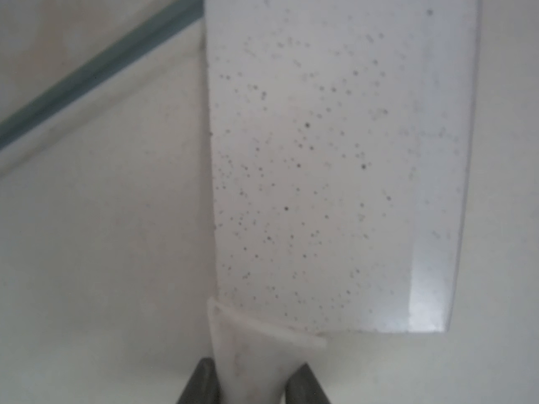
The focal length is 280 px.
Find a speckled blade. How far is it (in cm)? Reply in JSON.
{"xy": [332, 152], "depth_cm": 7.6}
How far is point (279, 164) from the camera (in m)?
0.08
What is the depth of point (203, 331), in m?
0.09
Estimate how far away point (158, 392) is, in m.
0.10
